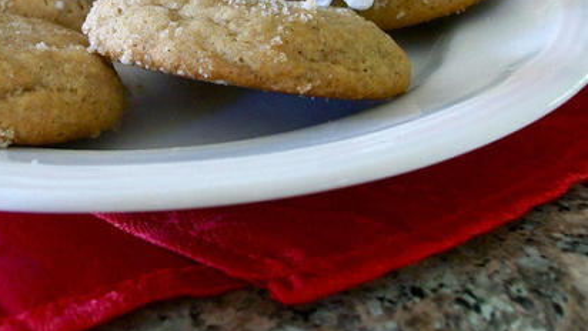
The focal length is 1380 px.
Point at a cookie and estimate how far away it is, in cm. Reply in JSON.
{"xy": [246, 42], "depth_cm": 26.8}
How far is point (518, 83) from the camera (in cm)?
27.6
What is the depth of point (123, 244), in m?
0.265
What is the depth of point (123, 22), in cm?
27.7
